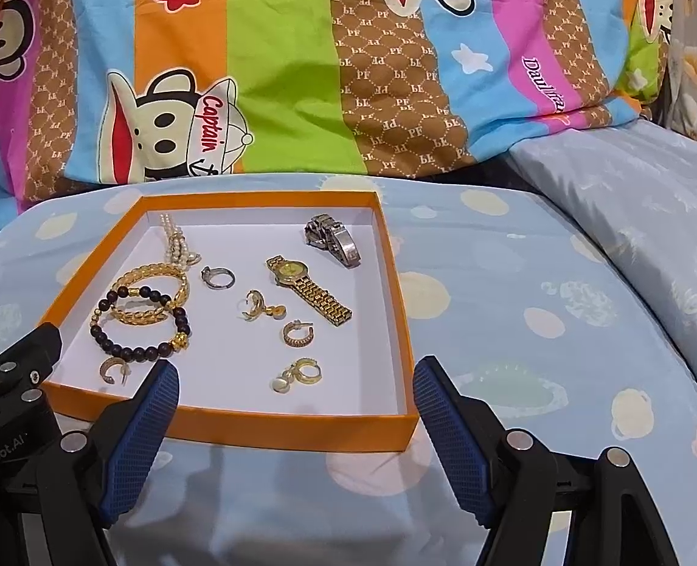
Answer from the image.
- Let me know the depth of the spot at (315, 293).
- 240 mm
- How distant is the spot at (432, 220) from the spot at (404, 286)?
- 98 mm
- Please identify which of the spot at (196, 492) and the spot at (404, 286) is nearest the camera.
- the spot at (196, 492)
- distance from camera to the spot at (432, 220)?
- 327 mm
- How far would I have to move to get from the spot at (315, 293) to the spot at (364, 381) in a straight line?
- 71 mm
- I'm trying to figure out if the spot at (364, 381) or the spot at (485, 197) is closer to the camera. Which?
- the spot at (364, 381)
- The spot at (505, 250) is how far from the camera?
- 294 mm
